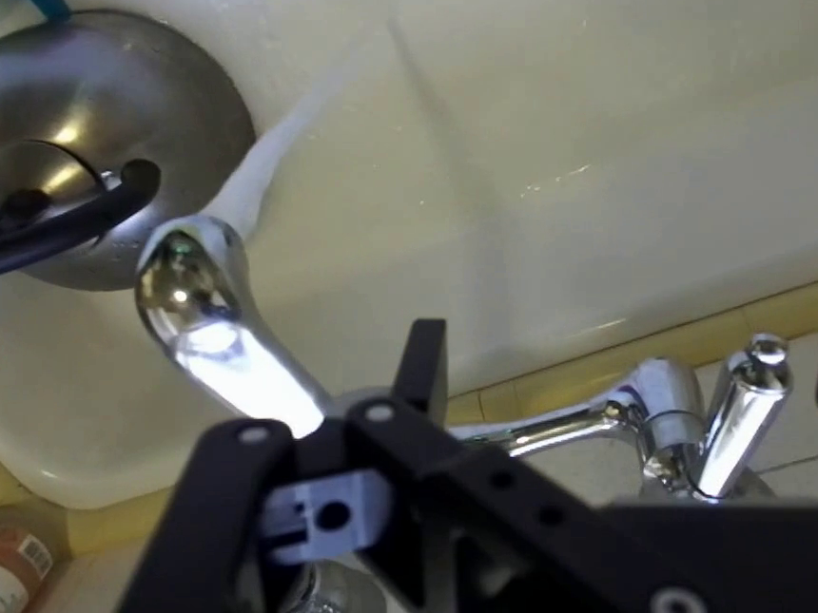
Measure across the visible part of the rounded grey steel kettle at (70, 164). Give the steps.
Actual size ≈ 20.1 cm
Edge pixels: (70, 287), (71, 16)
Size in the image = √((71 − 70)² + (287 − 16)²) = 271 px
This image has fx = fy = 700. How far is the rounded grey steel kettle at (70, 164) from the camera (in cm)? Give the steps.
Distance = focal length × actual size / size in the image = 700 × 20.1 / 271 = 51.9 cm
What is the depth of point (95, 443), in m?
0.536
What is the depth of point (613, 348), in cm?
50.5
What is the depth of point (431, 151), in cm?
59.5
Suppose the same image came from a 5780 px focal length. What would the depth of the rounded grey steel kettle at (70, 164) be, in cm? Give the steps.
Distance = focal length × actual size / size in the image = 5780 × 20.1 / 271 = 428.7 cm
